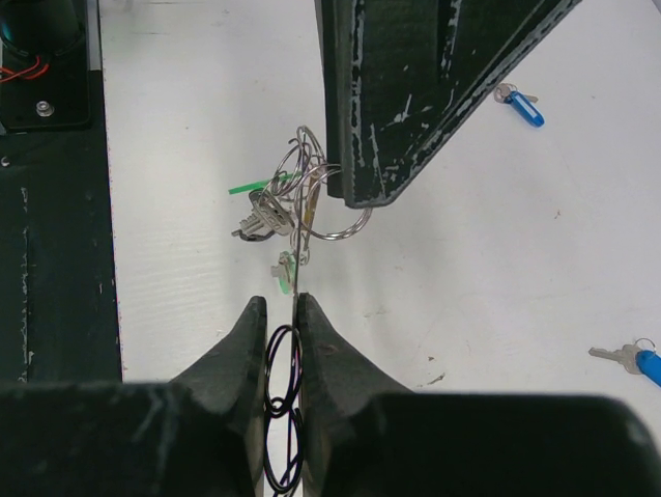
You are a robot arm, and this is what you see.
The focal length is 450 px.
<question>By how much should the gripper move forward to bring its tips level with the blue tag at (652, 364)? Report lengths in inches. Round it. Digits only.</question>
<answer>3</answer>
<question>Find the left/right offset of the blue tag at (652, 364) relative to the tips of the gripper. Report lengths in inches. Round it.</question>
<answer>right 12</answer>
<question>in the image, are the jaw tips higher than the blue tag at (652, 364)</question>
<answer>yes</answer>
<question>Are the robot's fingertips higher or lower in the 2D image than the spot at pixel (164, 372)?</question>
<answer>higher</answer>
